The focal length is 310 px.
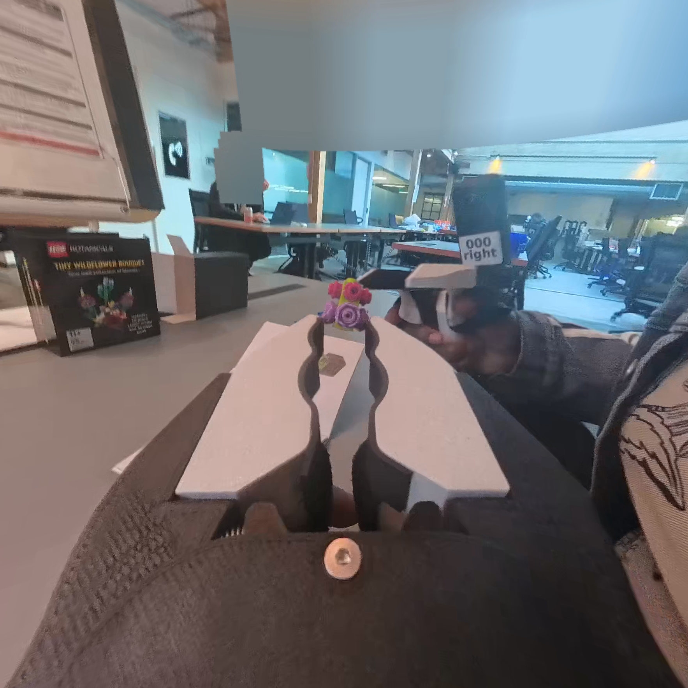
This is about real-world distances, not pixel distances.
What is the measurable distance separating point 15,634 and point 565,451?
1.118ft

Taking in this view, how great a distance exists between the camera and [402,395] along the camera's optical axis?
0.086 meters

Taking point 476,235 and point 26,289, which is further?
point 26,289

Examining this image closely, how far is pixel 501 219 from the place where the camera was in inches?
10.95

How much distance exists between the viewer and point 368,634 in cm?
4.2

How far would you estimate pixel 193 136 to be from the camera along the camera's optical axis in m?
4.868

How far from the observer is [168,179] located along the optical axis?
472.1 centimetres

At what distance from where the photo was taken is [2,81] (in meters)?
0.362

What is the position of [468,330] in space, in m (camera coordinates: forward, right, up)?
(0.271, 0.109, 0.012)

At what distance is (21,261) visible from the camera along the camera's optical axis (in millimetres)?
338

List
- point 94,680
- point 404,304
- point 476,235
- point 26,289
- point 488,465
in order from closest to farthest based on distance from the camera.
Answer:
point 94,680
point 488,465
point 404,304
point 476,235
point 26,289

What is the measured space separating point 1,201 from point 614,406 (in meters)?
0.626

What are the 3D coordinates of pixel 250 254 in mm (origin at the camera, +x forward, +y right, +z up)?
(2808, -825, 799)

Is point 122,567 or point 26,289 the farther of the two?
point 26,289

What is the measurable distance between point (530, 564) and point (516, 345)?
0.935ft

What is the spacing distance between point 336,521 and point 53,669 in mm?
169

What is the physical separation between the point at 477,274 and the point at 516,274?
0.048m

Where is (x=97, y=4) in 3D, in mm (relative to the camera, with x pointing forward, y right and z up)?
(434, -340, 469)

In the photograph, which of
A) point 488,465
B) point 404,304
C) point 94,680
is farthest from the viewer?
point 404,304

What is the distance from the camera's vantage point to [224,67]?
15.978ft

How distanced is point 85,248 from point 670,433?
52.7cm

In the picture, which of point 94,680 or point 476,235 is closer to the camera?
point 94,680

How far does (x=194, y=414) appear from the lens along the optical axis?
8.2 cm
